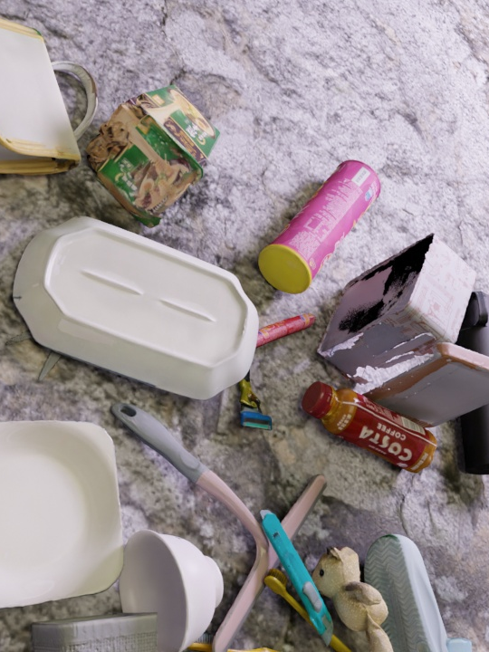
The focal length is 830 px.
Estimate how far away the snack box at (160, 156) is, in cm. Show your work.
Edge pixels: (193, 104), (111, 194)
Physical size across the line of sight ≈ 13.7 cm
Size in the image = sqrt((193 - 111)^2 + (194 - 104)^2) = 122 px
Distance = focal length * physical size / size in the image = 830 * 13.7 / 122 = 93.2 cm
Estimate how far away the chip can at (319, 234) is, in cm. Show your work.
Edge pixels: (374, 170), (269, 284)
Physical size across the line of sight ≈ 19.7 cm
Size in the image = sqrt((374 - 269)^2 + (284 - 170)^2) = 155 px
Distance = focal length * physical size / size in the image = 830 * 19.7 / 155 = 105.5 cm
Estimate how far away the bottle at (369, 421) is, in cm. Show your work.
Edge pixels: (304, 392), (433, 457)
Physical size across the line of sight ≈ 17.4 cm
Size in the image = sqrt((433 - 304)^2 + (457 - 392)^2) = 144 px
Distance = focal length * physical size / size in the image = 830 * 17.4 / 144 = 100.3 cm
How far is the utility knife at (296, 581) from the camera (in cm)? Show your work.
Edge pixels: (263, 509), (330, 639)
Physical size across the line of sight ≈ 15.2 cm
Size in the image = sqrt((330 - 263)^2 + (639 - 509)^2) = 146 px
Distance = focal length * physical size / size in the image = 830 * 15.2 / 146 = 86.4 cm
